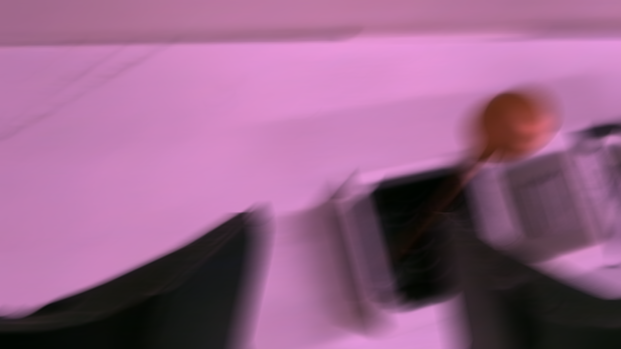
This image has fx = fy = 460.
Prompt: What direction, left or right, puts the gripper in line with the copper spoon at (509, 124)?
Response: Right.

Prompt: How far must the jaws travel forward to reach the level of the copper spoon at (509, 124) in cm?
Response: 12.5 centimeters.

